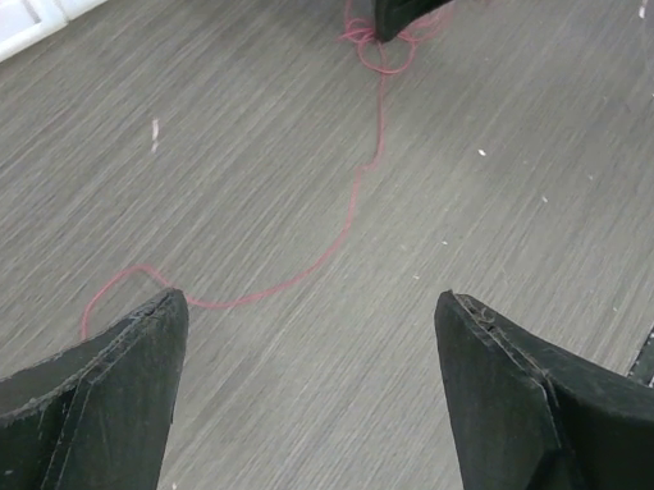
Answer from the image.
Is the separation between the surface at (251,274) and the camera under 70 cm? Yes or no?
Yes.
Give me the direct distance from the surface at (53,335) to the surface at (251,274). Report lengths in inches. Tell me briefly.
The surface at (53,335) and the surface at (251,274) are 4.9 in apart.
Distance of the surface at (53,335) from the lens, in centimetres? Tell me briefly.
The surface at (53,335) lies at roughly 33.1 cm from the camera.
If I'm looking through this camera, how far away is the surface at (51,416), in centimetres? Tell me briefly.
The distance from the camera to the surface at (51,416) is 7.4 cm.
